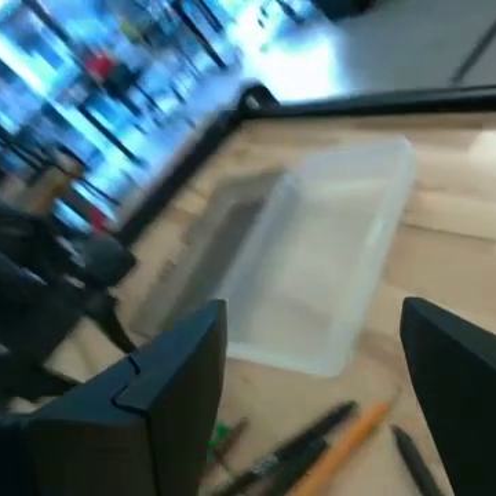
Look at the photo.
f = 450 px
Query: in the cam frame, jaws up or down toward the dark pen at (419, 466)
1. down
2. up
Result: 1. down
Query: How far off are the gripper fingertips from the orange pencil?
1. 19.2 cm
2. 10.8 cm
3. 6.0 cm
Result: 1. 19.2 cm
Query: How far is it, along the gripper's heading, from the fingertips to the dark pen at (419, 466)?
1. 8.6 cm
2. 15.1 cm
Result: 1. 8.6 cm
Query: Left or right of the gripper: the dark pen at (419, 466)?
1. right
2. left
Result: 1. right
